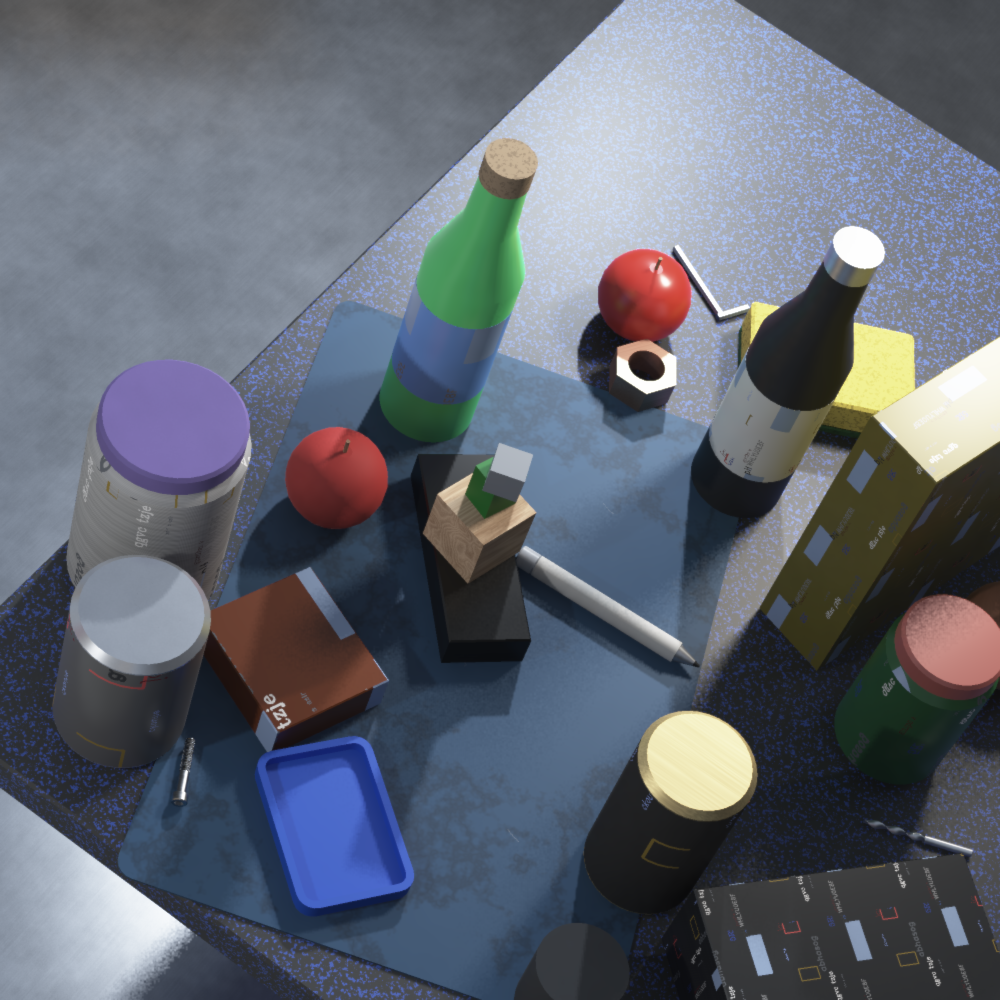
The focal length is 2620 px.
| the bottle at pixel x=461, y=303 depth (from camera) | 1.51 m |
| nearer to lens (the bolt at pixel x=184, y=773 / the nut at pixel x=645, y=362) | the bolt |
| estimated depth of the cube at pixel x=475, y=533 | 1.50 m |
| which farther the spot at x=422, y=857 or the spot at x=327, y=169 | the spot at x=327, y=169 |
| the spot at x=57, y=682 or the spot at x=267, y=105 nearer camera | the spot at x=57, y=682 |
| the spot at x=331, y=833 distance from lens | 1.45 m |
